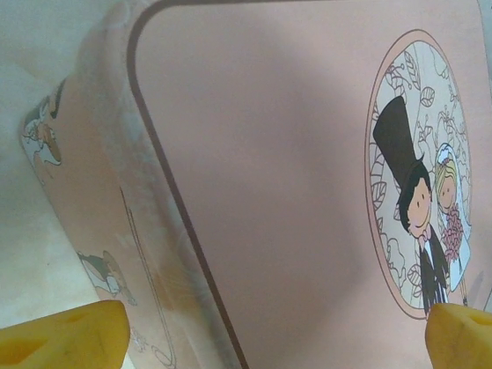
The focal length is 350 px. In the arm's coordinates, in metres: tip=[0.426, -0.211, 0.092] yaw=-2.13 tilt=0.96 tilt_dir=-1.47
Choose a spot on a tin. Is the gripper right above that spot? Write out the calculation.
Tin: pixel (289, 155)
Going straight down, the gripper lands at: (277, 319)
Offset right in the picture: about -0.010 m (measured parallel to the ground, though from here the point appears right of the landing spot)
Offset up in the picture: about 0.042 m
Picture right, in the arm's axes = (cos(yaw), sin(yaw)) = (cos(-2.13), sin(-2.13)) = (-0.531, -0.848)
Picture up, in the arm's axes = (-sin(yaw), cos(yaw)) = (0.848, -0.531)
Move = offset right * picture right + offset up * picture up = -0.010 * (-0.531, -0.848) + 0.042 * (0.848, -0.531) = (0.041, -0.014) m
Target = tip + move = (0.426, -0.211) + (0.041, -0.014) = (0.467, -0.225) m
Length of the move = sqrt(0.041^2 + (-0.014)^2) = 0.043 m
Lined up (within 0.02 m)? 0.043 >= 0.02, so no
